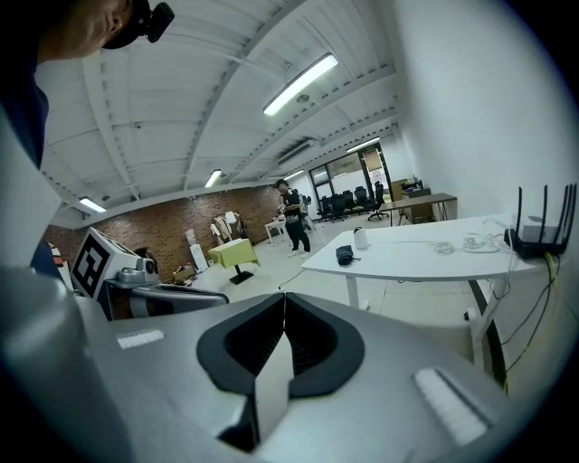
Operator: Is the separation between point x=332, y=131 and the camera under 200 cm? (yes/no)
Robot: no
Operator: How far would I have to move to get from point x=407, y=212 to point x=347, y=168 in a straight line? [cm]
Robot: roughly 275.4 cm
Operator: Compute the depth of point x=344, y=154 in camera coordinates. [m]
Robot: roughly 4.449 m
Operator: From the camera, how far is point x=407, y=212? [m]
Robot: roughly 2.619 m
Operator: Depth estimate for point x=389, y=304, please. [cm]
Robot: roughly 98.3 cm
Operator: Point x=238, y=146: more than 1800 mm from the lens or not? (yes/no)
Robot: yes
